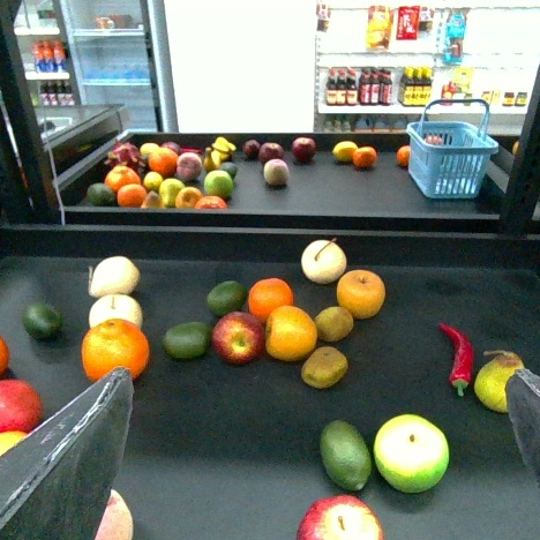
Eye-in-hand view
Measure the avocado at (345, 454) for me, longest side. 82 millimetres
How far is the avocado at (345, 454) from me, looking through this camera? 524 millimetres
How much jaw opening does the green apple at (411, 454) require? 84 millimetres
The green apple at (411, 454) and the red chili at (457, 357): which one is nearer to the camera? the green apple
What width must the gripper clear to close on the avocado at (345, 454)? 54 millimetres
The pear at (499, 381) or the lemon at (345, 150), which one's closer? the pear
